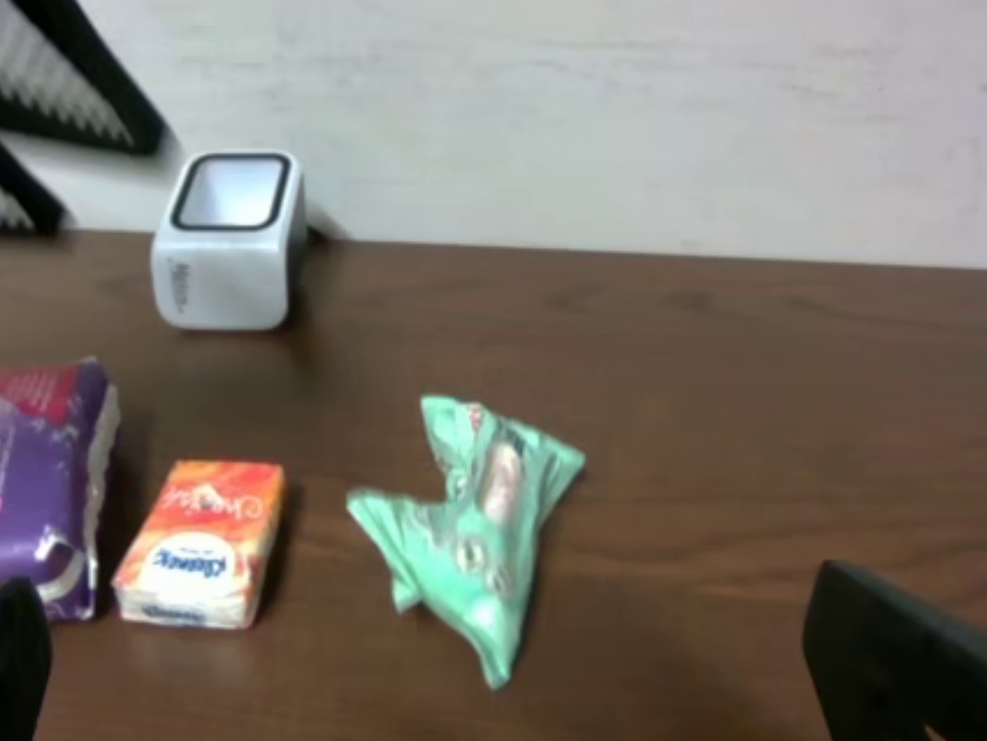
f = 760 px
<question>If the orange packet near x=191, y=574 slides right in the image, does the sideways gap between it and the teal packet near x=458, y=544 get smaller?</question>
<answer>Yes.</answer>
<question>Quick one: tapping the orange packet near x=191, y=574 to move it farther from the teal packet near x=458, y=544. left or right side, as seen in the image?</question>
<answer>Right.</answer>
